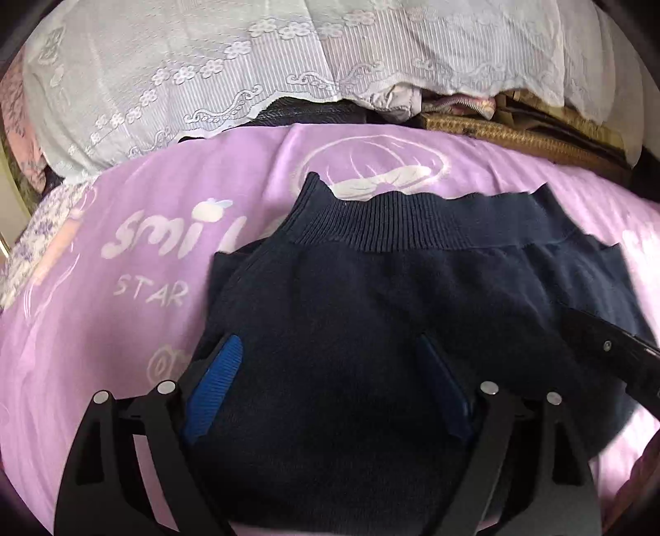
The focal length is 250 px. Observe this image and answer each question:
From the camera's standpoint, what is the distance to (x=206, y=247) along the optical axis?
197 mm

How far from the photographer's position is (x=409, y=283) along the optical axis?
0.14m

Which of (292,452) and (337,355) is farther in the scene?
(337,355)

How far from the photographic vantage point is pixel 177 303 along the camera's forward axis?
15.7 cm

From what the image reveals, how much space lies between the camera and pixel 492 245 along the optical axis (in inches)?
5.90

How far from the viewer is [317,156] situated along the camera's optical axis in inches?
10.39

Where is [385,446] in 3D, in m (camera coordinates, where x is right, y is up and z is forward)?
(0.024, -0.073, 0.084)

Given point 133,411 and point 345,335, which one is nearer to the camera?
point 133,411

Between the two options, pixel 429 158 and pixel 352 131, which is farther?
pixel 352 131

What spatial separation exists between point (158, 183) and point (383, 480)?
1.201ft

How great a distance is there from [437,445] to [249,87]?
0.54 metres

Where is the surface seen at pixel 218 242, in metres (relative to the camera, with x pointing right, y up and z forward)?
(-0.094, 0.024, 0.203)

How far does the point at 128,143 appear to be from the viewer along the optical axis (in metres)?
0.41

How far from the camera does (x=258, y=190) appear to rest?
0.24 meters

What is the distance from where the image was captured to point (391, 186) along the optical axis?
219mm

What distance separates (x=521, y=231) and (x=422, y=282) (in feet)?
0.36

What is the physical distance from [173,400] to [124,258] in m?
0.19
